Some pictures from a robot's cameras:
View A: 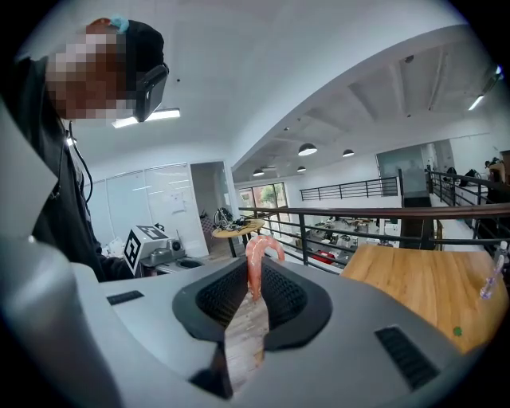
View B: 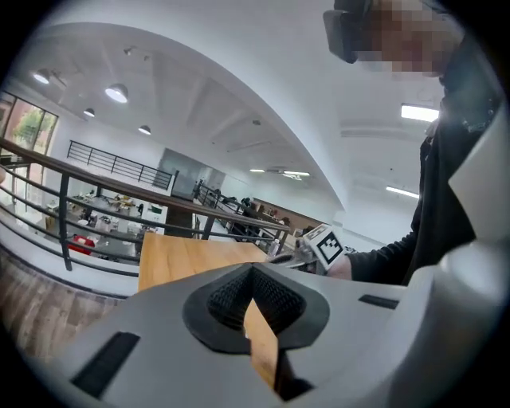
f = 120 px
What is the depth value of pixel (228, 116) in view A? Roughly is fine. About 2.4 metres.
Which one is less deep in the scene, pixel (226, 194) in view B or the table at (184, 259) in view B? The table at (184, 259) in view B.
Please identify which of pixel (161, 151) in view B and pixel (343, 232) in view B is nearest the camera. Pixel (343, 232) in view B.
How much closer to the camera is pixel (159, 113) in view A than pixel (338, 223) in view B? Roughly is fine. 2.2 metres.
